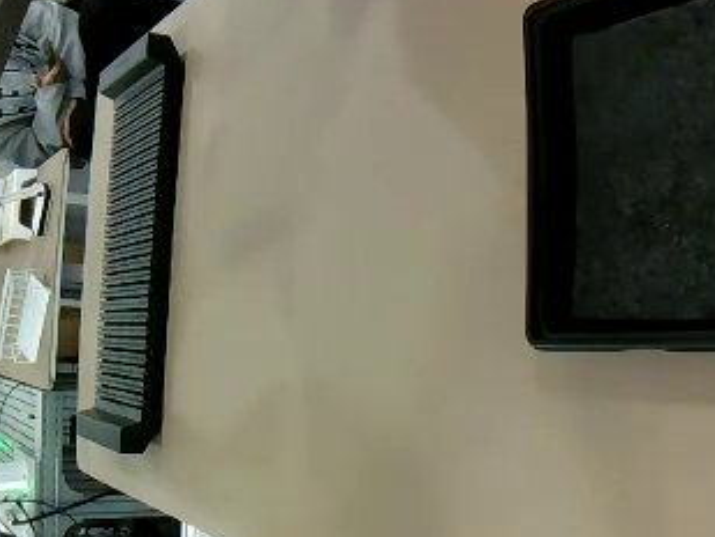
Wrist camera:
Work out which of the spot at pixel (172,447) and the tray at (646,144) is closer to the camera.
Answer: The tray at (646,144), it seems.
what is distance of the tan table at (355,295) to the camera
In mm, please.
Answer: It's 616 mm away.
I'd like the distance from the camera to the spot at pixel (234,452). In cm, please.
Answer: 74.7 cm from the camera.
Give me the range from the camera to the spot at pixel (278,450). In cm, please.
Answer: I'd estimate 68.6 cm.
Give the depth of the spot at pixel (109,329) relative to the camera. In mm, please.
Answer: It's roughly 997 mm from the lens.
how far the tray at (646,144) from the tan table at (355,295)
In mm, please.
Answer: They're about 276 mm apart.
